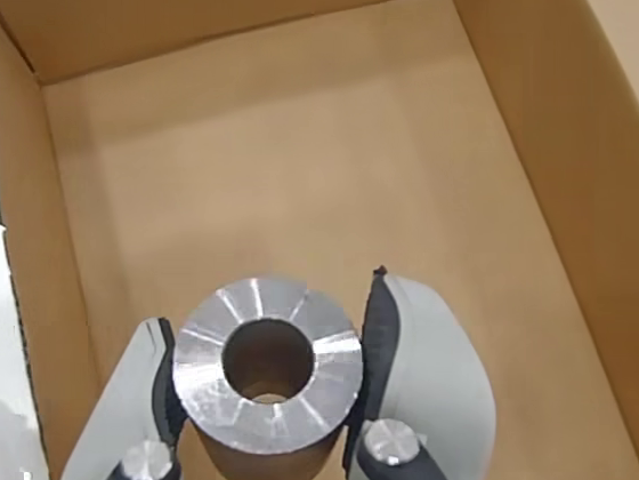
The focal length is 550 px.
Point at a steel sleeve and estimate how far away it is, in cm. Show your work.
Location: (213, 388)
Opposite edges: (177, 337), (343, 421)
Apparent size = sqrt((343 - 177)^2 + (421 - 337)^2) = 186 px
True size: about 3.7 cm
Depth = focal length * true size / apparent size = 550 * 3.7 / 186 = 10.9 cm
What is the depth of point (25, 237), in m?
0.180
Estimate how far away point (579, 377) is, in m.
0.221
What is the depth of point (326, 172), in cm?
23.9
